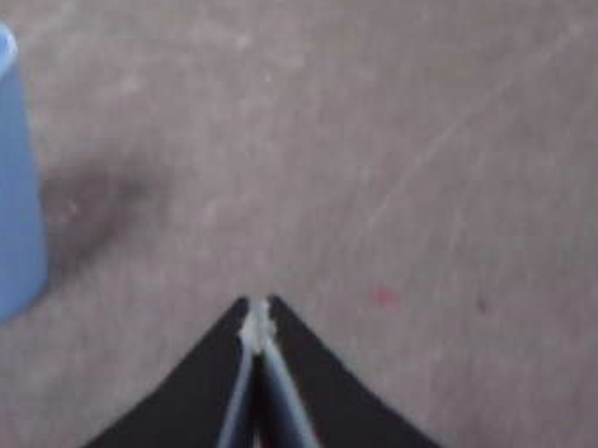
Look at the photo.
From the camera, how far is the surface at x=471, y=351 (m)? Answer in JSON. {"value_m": 0.289}
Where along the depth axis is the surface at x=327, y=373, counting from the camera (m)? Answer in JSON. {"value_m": 0.103}
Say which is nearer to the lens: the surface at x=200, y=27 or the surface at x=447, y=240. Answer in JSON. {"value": "surface at x=447, y=240"}
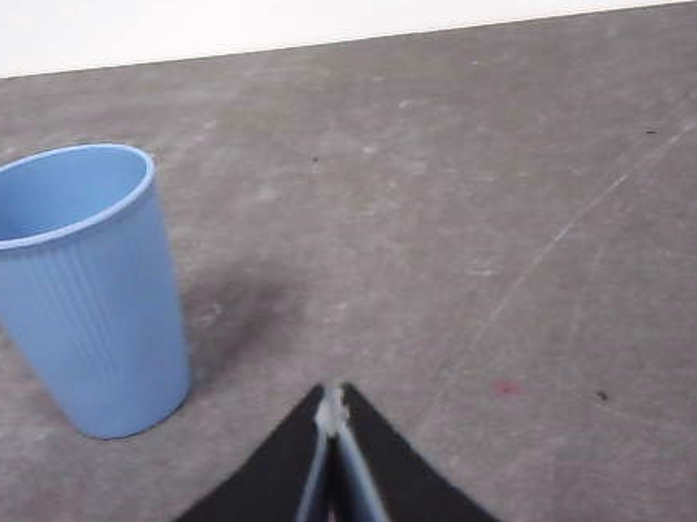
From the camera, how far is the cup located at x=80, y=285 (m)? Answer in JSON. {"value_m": 0.262}
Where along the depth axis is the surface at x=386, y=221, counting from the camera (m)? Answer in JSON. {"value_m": 0.430}
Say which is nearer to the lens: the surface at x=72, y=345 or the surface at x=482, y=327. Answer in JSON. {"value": "surface at x=72, y=345"}
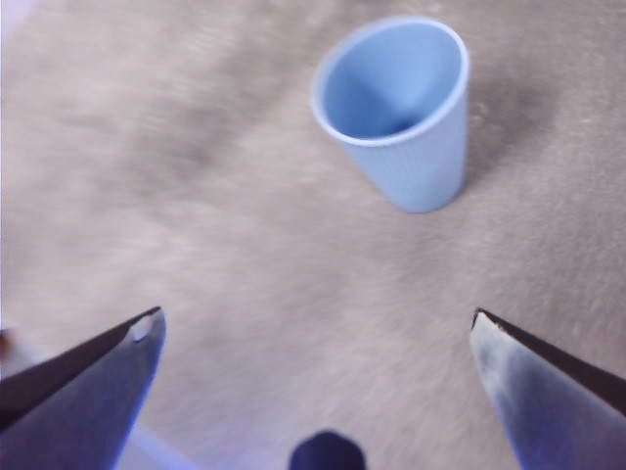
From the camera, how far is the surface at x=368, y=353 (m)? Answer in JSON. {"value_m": 0.283}
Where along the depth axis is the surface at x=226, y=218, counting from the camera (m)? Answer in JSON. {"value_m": 0.376}
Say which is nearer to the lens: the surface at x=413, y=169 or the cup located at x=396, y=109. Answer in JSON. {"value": "surface at x=413, y=169"}
